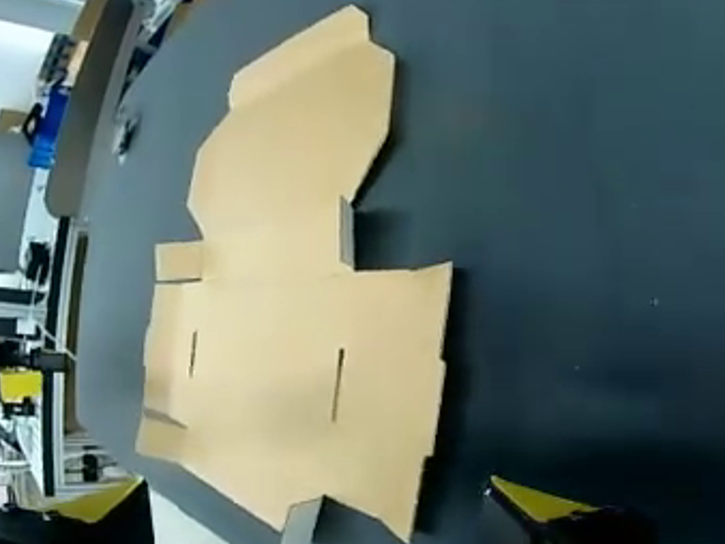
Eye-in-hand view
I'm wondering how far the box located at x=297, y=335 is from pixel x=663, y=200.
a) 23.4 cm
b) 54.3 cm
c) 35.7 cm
a

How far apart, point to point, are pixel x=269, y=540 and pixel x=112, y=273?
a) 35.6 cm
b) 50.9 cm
b

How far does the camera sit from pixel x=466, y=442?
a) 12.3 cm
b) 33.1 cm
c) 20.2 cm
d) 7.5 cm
c

